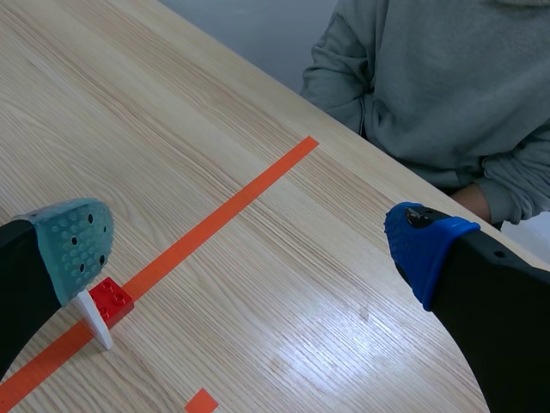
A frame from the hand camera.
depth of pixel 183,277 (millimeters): 329
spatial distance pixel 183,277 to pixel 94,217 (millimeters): 244
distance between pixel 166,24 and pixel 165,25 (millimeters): 4
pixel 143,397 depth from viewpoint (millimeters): 267
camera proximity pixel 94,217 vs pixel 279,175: pixel 94,217
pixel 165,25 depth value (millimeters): 563
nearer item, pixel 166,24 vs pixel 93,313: pixel 93,313
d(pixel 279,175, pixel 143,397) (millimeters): 274
